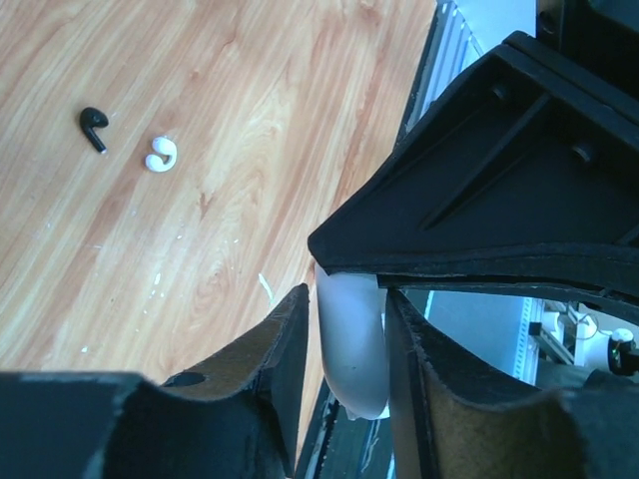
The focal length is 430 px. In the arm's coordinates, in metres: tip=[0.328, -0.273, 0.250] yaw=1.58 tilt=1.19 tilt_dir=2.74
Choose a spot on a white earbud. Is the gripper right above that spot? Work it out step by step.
White earbud: at (164, 145)
Where the gripper would land: (346, 294)
Gap right in the image: about 0.024 m (measured parallel to the ground, though from here the point appears left of the landing spot)
Gap up in the image: about 0.117 m
Image right, in the arm's axes = (cos(yaw), sin(yaw)) = (cos(1.58), sin(1.58)) = (-0.009, 1.000)
Image up, in the arm's axes = (-sin(yaw), cos(yaw)) = (-1.000, -0.009)
Move = gap right * image right + gap up * image up = 0.024 * (-0.009, 1.000) + 0.117 * (-1.000, -0.009) = (-0.117, 0.023) m
New position = tip + move = (0.328, -0.273) + (-0.117, 0.023) = (0.211, -0.250) m
Length of the move = sqrt((-0.117)^2 + 0.023^2) = 0.119 m
Lined up (within 0.02 m)? 0.119 >= 0.02, so no
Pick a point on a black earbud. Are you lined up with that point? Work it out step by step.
Black earbud: at (94, 119)
Where the gripper would land: (346, 294)
Gap right in the image: about -0.027 m
Gap up in the image: about 0.122 m
Image right, in the arm's axes = (cos(yaw), sin(yaw)) = (cos(1.58), sin(1.58)) = (-0.009, 1.000)
Image up, in the arm's axes = (-sin(yaw), cos(yaw)) = (-1.000, -0.009)
Move = gap right * image right + gap up * image up = -0.027 * (-0.009, 1.000) + 0.122 * (-1.000, -0.009) = (-0.122, -0.028) m
New position = tip + move = (0.328, -0.273) + (-0.122, -0.028) = (0.206, -0.301) m
Length of the move = sqrt((-0.122)^2 + (-0.028)^2) = 0.125 m
Lined up (within 0.02 m)? 0.125 >= 0.02, so no
